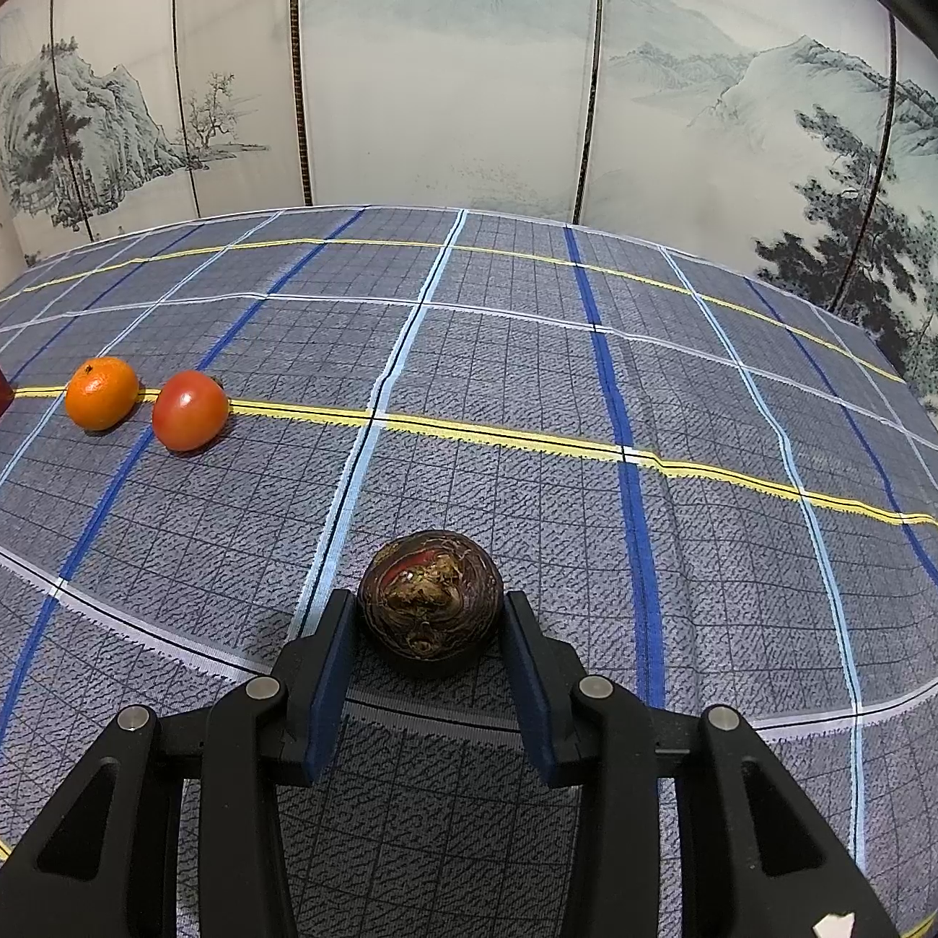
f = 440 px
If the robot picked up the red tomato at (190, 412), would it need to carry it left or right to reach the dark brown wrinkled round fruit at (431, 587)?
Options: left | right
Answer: right
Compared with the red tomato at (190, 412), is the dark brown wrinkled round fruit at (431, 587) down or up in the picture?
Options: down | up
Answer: down
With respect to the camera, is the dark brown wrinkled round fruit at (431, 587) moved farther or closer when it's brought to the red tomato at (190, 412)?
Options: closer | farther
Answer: farther
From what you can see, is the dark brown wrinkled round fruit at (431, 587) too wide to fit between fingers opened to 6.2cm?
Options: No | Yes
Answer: No
